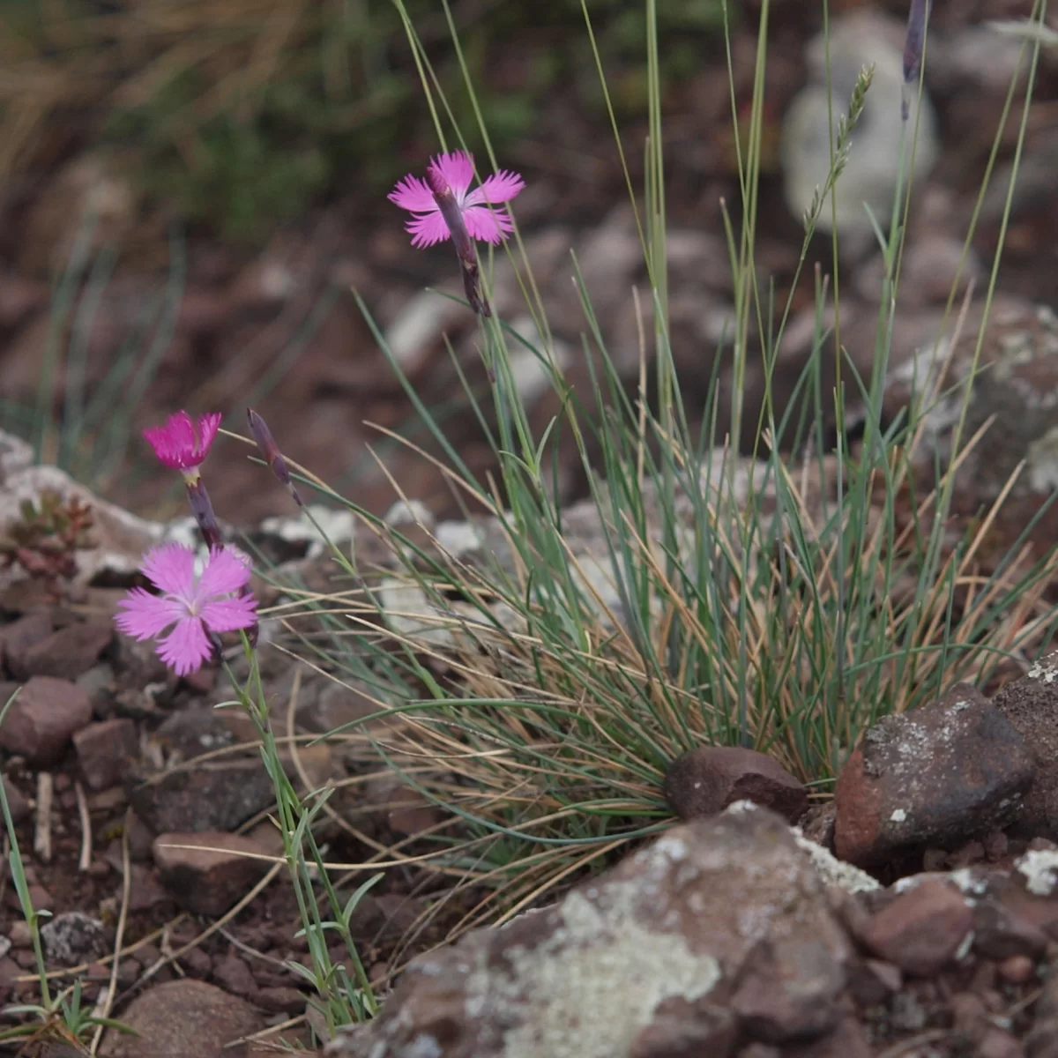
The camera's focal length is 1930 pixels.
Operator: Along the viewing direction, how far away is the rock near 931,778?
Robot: About 400 mm
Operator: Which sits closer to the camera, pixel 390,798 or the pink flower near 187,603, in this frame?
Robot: The pink flower near 187,603
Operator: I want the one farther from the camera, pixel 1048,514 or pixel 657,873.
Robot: Pixel 1048,514
